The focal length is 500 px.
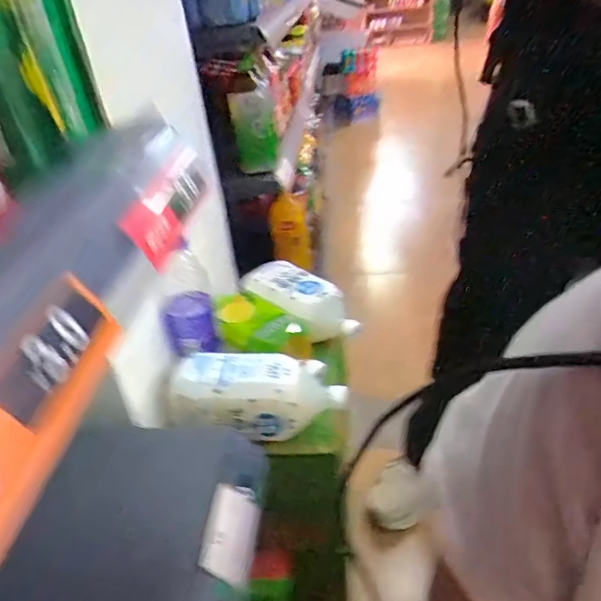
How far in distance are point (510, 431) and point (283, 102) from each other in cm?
128.2

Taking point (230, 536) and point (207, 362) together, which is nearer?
point (230, 536)

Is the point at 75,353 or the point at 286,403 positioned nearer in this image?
the point at 75,353

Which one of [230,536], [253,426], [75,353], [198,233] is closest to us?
[75,353]

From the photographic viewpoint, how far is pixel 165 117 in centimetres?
89.7

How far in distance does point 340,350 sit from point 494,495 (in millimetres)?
497

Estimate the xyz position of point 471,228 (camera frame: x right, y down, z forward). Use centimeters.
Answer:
(24.4, -10.3, 70.7)

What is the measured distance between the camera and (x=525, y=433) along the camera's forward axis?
0.834 ft

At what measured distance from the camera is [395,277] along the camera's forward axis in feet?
8.379

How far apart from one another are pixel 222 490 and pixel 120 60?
0.723m

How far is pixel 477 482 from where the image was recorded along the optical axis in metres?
0.266

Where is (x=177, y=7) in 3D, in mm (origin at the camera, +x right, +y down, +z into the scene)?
(-192, -457, 774)

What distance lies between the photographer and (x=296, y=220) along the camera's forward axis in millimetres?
1343

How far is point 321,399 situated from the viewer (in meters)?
0.602

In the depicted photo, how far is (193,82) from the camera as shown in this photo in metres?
0.845

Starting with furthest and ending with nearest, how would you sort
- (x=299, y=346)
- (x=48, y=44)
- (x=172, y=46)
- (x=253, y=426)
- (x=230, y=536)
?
(x=172, y=46), (x=299, y=346), (x=253, y=426), (x=230, y=536), (x=48, y=44)

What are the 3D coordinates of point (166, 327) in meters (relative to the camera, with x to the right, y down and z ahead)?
(-0.170, 0.035, 0.629)

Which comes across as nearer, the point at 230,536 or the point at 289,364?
the point at 230,536

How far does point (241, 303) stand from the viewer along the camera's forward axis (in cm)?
74.0

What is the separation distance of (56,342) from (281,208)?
1.165m

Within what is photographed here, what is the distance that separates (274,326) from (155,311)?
0.535 ft

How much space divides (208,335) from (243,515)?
0.278 meters

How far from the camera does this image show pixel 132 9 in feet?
2.479
